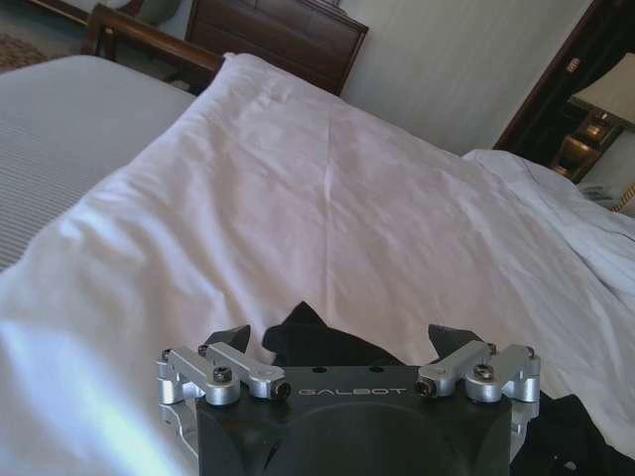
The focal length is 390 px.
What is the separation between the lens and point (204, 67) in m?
1.423

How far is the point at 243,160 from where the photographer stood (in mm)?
686

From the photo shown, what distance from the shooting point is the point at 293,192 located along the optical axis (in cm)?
63.8

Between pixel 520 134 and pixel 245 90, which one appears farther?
pixel 520 134

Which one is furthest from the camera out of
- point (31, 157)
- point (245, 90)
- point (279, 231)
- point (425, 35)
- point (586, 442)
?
point (425, 35)

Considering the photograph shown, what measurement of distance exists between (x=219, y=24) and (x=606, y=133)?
248.7 cm

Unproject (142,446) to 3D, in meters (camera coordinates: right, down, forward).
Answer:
(-0.109, 0.126, 0.238)

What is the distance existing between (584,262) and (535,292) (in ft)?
1.542

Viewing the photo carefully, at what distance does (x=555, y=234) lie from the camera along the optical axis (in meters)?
1.119

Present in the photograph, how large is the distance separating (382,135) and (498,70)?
261.9 centimetres

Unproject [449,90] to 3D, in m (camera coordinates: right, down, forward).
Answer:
(1.114, -1.293, 3.309)

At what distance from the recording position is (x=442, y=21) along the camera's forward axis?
3035 mm

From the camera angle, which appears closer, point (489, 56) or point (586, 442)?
point (586, 442)

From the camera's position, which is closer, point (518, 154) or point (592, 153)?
point (592, 153)

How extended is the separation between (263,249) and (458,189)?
0.768 metres

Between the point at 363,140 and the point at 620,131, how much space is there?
83.84 inches

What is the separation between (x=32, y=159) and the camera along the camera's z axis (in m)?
0.726

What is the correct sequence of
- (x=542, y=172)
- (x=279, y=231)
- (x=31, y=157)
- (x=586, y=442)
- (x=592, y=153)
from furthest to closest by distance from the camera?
(x=592, y=153)
(x=542, y=172)
(x=31, y=157)
(x=279, y=231)
(x=586, y=442)

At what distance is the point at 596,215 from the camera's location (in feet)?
4.203

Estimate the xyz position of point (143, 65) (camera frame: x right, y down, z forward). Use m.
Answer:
(-1.243, -1.253, 2.750)

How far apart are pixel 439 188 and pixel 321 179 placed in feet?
1.398

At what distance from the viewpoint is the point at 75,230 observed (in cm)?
39.8

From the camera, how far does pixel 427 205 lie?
87.7cm
